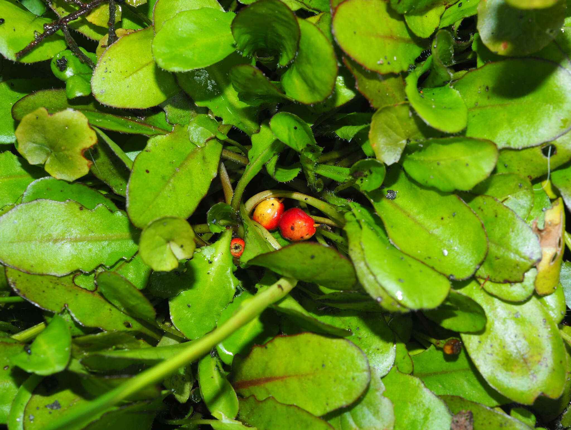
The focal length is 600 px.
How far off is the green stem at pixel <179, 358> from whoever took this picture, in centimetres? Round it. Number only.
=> 10
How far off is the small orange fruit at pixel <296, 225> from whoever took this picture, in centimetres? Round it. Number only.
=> 14
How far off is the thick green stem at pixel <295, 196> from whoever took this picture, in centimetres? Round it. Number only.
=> 14
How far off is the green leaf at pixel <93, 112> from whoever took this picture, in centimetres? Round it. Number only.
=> 13
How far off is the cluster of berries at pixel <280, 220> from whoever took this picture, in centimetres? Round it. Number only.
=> 14
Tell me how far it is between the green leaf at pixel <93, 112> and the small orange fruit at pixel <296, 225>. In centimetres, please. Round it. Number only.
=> 5
